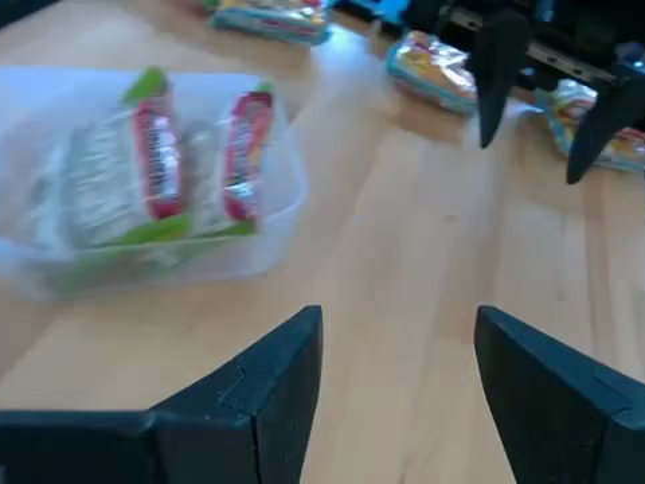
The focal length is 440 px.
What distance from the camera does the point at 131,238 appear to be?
10.52 inches

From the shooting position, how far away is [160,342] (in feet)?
0.952

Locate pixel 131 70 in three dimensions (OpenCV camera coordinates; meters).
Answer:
(-0.188, -0.170, 0.446)

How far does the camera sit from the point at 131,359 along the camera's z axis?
0.918ft

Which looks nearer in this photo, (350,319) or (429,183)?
(350,319)

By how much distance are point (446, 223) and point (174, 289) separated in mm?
247

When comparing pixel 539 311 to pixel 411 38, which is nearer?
pixel 539 311

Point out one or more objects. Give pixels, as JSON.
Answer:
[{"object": "clear tray", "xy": [234, 257]}]

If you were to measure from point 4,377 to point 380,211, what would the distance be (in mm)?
292

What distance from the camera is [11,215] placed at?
32.5 centimetres

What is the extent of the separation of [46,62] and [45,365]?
30.3 cm

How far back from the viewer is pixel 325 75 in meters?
0.512

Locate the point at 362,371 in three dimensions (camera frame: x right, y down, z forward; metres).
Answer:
(0.028, 0.091, 0.303)

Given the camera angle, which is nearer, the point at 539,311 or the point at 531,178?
the point at 539,311

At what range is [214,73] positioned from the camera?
47.1 centimetres

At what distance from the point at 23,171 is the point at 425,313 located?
0.329 m

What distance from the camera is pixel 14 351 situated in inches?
10.64

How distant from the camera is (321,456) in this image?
26.5 centimetres
